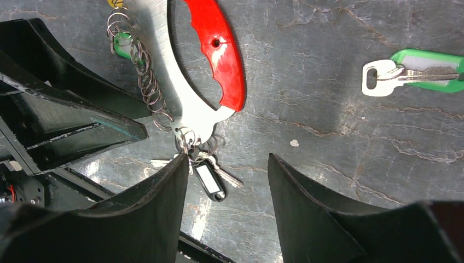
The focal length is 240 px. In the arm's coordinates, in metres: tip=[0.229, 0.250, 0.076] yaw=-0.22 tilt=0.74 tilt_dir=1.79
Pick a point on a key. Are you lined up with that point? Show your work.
Key: at (382, 78)
Going straight down, the gripper lands at: (255, 136)
Offset right in the image: about 0.091 m
Offset up in the image: about 0.049 m
Image right, in the arm's axes = (cos(yaw), sin(yaw)) = (cos(-0.22), sin(-0.22)) = (0.976, -0.218)
Image up, in the arm's axes = (-sin(yaw), cos(yaw)) = (0.218, 0.976)
Move = offset right * image right + offset up * image up = 0.091 * (0.976, -0.218) + 0.049 * (0.218, 0.976) = (0.099, 0.028) m
Target = tip + move = (0.229, 0.250) + (0.099, 0.028) = (0.328, 0.278) m
Distance to move = sqrt(0.099^2 + 0.028^2) = 0.103 m
Lined up (within 0.02 m)? 0.103 >= 0.02, so no
